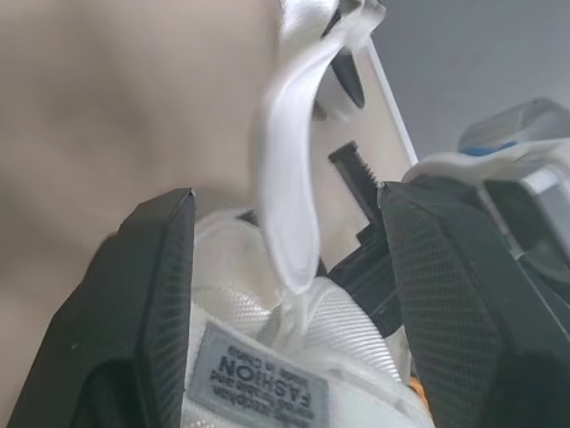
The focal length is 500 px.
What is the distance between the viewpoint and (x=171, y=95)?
21.5 centimetres

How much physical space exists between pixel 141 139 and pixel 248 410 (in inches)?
4.69

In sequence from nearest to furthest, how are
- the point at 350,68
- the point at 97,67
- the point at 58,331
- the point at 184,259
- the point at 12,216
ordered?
the point at 58,331 → the point at 184,259 → the point at 12,216 → the point at 97,67 → the point at 350,68

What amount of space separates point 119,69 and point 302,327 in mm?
120

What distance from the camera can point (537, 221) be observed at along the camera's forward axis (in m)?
0.17

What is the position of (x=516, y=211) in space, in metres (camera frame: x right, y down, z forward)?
(0.078, -0.001, 0.176)

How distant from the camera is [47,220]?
138mm

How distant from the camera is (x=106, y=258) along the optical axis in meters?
0.07

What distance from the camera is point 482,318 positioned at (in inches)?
2.56

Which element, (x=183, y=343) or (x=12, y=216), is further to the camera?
(x=12, y=216)

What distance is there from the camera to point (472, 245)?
73mm

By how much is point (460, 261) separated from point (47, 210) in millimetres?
114

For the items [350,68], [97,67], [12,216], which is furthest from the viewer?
[350,68]

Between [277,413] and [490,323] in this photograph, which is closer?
[490,323]

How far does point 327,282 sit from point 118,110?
0.320ft

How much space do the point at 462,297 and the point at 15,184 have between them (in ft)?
0.39

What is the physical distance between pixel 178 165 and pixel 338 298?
0.288 ft

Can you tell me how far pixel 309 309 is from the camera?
0.15m

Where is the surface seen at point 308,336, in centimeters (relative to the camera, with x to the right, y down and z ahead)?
(0.6, 3.3, 13.9)

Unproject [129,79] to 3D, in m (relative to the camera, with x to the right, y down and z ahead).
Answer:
(-0.061, -0.053, 0.192)

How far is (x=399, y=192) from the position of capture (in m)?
0.10

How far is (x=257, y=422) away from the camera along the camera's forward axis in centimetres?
10.1
